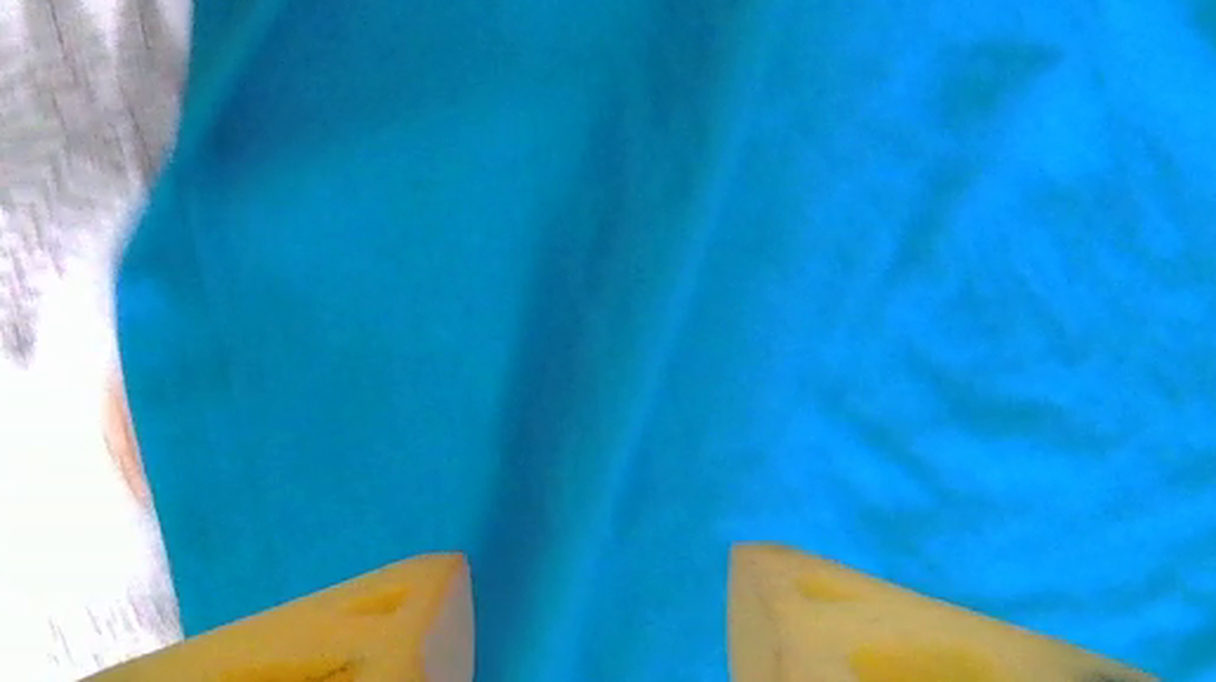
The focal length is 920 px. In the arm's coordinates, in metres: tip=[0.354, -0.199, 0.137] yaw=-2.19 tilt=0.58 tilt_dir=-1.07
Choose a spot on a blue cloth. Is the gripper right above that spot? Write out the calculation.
Blue cloth: pixel (768, 114)
Spot straight below the gripper: (454, 447)
Gap right in the picture ≈ 0.077 m
Gap up in the picture ≈ 0.078 m
Picture right, in the arm's axes = (cos(yaw), sin(yaw)) = (cos(-2.19), sin(-2.19)) = (-0.580, -0.814)
Picture up, in the arm's axes = (-sin(yaw), cos(yaw)) = (0.814, -0.580)
Move = gap right × picture right + gap up × picture up = 0.077 × (-0.580, -0.814) + 0.078 × (0.814, -0.580) = (0.019, -0.108) m
New position = tip + move = (0.354, -0.199) + (0.019, -0.108) = (0.373, -0.307) m
Distance to move = √(0.019² + (-0.108)²) = 0.110 m
Lined up (within 0.02 m)? 0.110 ≥ 0.02, so no
